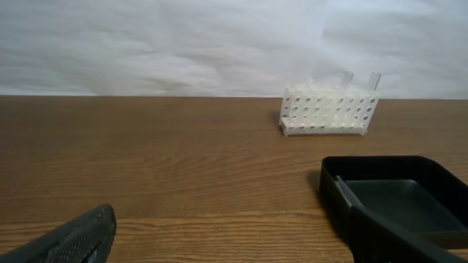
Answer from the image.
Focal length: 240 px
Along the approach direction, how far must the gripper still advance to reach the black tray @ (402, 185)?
0.225 meters.
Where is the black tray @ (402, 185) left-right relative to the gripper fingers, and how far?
0.262 meters right.
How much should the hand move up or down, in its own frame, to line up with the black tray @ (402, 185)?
0.161 meters down.
